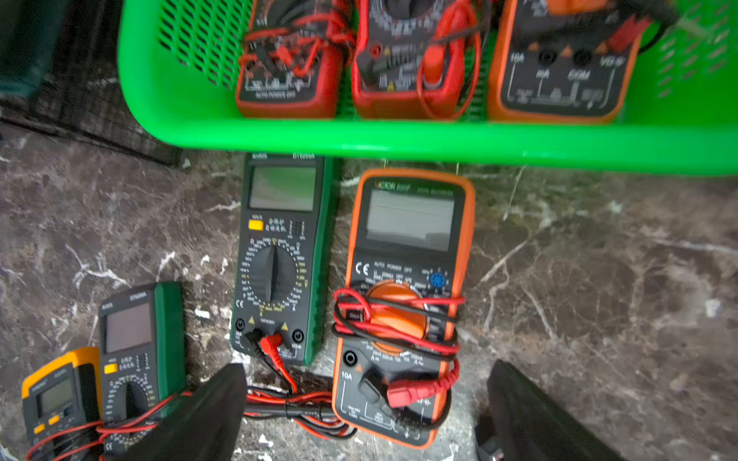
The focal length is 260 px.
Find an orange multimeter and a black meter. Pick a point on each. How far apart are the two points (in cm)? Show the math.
Orange multimeter: at (396, 372), depth: about 17.0 cm
Black meter: at (290, 184), depth: about 21.8 cm
Offset across the image: about 14.8 cm
Depth offset = 21.8 - 17.0 = 4.8 cm
Total distance = sqrt(offset across the image^2 + depth offset^2) = sqrt(14.8^2 + 4.8^2) = 15.6 cm
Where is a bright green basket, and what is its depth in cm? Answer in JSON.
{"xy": [170, 32], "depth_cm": 18.3}
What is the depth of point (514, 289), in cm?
19.2
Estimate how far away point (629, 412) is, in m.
0.170
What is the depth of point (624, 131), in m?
0.098
